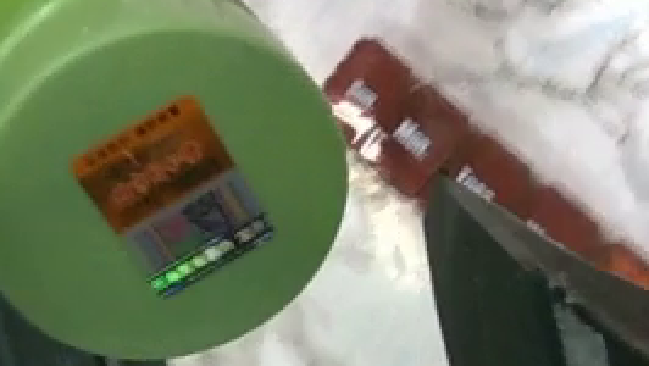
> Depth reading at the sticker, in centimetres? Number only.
12.3
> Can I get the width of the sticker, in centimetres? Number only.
1.8
